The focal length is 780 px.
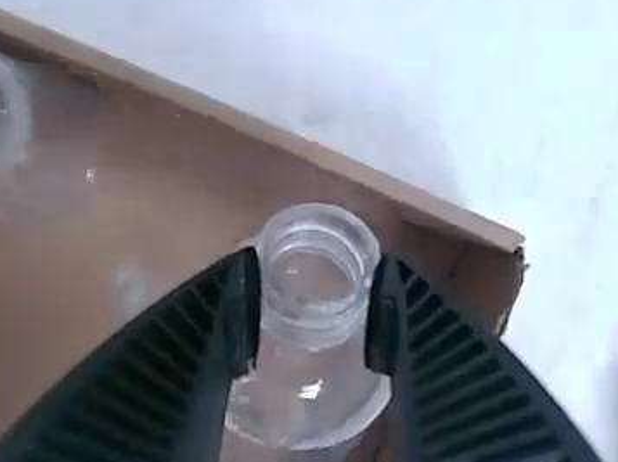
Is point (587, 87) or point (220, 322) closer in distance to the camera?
point (220, 322)

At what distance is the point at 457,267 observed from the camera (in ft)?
0.72

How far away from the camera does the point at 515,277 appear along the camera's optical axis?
179mm

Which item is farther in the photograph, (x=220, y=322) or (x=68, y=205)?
(x=68, y=205)

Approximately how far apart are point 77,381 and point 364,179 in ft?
0.29

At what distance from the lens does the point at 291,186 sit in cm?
23.2

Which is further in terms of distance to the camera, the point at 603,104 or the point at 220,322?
the point at 603,104

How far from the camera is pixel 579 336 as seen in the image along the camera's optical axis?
9.42 inches

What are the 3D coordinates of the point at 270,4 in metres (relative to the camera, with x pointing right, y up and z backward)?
(-0.011, 0.068, -0.230)

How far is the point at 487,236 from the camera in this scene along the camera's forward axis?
0.18 m

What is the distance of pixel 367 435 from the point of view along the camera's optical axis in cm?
23.2

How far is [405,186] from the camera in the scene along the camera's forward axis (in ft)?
0.59

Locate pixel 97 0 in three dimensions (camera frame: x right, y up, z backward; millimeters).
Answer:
(-62, 68, -230)

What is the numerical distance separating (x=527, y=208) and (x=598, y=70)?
48 millimetres

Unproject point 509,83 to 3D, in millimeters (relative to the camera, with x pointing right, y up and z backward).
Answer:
(61, 45, -234)

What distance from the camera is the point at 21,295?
0.772ft

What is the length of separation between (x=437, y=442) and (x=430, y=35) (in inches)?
6.40

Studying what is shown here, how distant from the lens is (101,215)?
0.23 m

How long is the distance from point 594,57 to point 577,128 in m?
0.02

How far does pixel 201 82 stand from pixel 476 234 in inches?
3.89

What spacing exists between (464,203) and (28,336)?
0.14 metres
